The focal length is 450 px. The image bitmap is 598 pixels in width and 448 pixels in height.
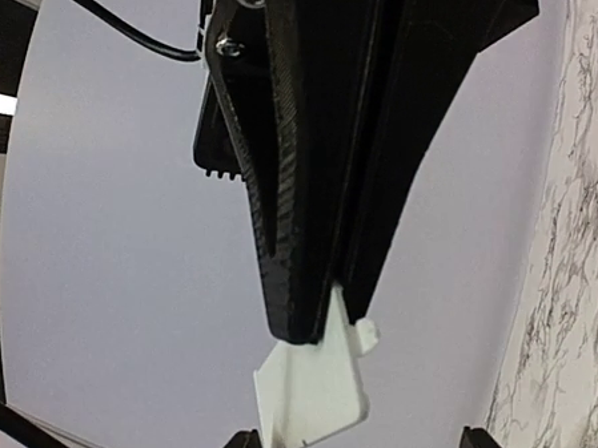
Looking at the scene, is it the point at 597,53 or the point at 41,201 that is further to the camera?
the point at 41,201

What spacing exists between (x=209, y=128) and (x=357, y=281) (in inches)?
4.35

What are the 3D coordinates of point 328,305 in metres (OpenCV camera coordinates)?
(0.005, 0.013, 0.073)

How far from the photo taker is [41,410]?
32.22 inches

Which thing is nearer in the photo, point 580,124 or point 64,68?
point 580,124

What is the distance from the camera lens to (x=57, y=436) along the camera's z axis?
0.80 metres

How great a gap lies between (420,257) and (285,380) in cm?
59.8

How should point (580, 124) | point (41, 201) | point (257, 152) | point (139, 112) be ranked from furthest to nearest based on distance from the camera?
point (41, 201) → point (139, 112) → point (580, 124) → point (257, 152)

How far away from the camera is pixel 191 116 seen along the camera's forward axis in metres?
0.70

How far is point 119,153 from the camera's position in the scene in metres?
0.73

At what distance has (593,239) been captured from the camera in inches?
15.86

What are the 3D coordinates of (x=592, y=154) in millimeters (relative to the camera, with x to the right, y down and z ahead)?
(332, -80, 432)

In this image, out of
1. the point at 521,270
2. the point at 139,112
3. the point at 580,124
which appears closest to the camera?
the point at 580,124

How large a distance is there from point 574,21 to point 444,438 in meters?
0.69

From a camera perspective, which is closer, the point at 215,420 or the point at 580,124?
the point at 580,124

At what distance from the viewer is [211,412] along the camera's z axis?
74.1 cm

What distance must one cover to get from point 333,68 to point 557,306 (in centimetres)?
51.4

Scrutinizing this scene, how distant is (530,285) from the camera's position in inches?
22.19

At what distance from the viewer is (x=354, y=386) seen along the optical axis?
0.209 ft

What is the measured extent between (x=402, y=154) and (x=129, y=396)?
33.35 inches

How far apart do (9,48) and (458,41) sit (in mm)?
2464

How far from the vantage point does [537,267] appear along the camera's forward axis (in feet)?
1.81

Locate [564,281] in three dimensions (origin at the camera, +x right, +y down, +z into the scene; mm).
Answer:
(308, 69, 460)
